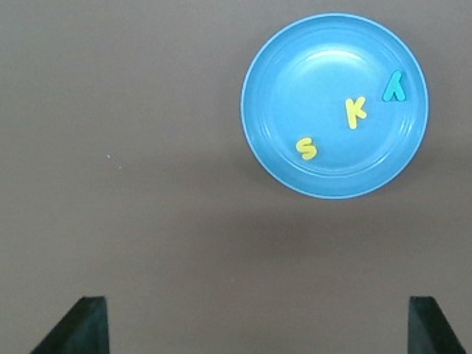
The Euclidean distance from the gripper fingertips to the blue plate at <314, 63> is 40.6 cm.
